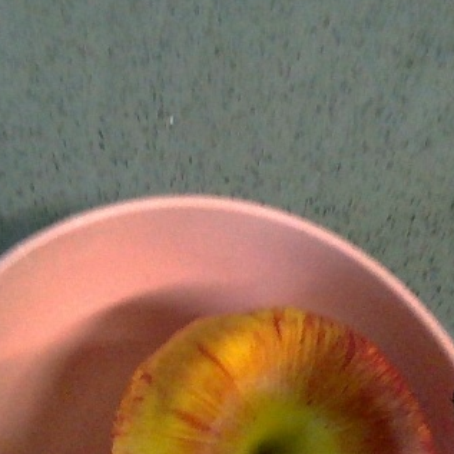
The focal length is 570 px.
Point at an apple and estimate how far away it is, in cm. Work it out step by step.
Position in the image: (274, 438)
Edge pixels: (113, 433), (431, 433)
Size in the image = 431 − 113 = 318 px
Actual size ≈ 6.5 cm
Distance = focal length × actual size / size in the image = 570 × 6.5 / 318 = 11.7 cm
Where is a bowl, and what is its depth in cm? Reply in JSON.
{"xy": [58, 318], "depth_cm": 14.8}
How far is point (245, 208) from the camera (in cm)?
14.5
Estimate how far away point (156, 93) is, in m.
0.237
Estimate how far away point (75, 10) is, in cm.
25.4
